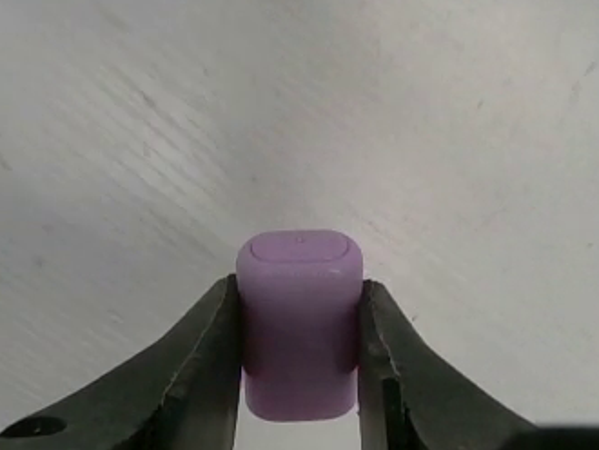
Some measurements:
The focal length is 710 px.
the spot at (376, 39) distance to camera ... 19.4 cm
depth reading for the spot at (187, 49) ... 19.4 cm
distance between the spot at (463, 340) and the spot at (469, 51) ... 9.4 cm
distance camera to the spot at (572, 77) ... 19.9 cm
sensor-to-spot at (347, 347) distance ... 13.7 cm
